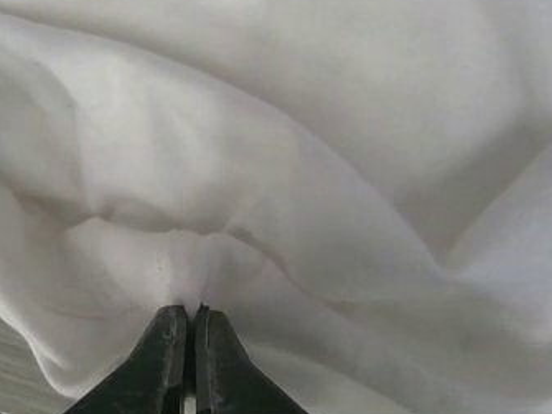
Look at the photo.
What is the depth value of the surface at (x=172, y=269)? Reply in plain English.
By my estimate, the surface at (x=172, y=269) is 14.8 centimeters from the camera.
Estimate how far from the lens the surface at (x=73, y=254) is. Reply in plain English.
Seen from the camera, the surface at (x=73, y=254) lies at a depth of 16.4 centimeters.
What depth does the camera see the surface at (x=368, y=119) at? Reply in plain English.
From where the picture was taken, the surface at (x=368, y=119) is about 14.9 centimeters away.
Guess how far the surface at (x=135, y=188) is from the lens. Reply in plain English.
The surface at (x=135, y=188) sits 16.1 centimeters from the camera.
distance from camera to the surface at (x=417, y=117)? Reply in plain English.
In camera coordinates, the surface at (x=417, y=117) has a depth of 14.6 centimeters.
